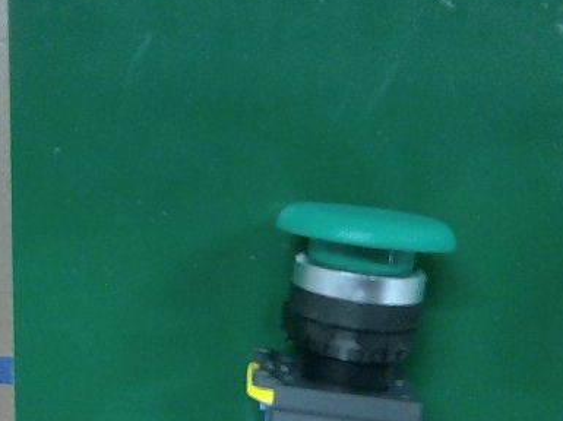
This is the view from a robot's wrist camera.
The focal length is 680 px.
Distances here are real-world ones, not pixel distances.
Question: Could you work out the distance between point (x=459, y=81) and point (x=129, y=31)?
Answer: It's about 7.8 cm.

Question: depth from camera for point (x=212, y=73)
Answer: Point (x=212, y=73) sits about 16.2 cm away.

Question: What is the distance between the camera and point (x=459, y=81)?
Answer: It's roughly 16.4 cm from the lens.

Question: depth of point (x=291, y=215)
Answer: Roughly 15.5 cm from the viewpoint.

Question: Let me know the depth of point (x=129, y=31).
Answer: 16.0 cm.

